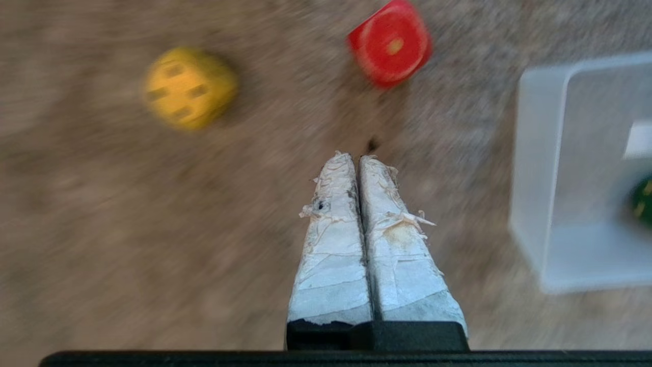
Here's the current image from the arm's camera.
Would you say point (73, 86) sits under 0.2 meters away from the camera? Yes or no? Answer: no
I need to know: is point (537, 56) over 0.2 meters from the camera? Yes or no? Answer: yes
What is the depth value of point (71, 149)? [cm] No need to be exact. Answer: Maybe 34 centimeters.
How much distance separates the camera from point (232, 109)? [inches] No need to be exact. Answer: Roughly 12 inches.
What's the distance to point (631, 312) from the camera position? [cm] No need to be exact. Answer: 37 centimeters or so.
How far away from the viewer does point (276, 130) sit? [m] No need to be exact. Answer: Somewhere near 0.32 meters.
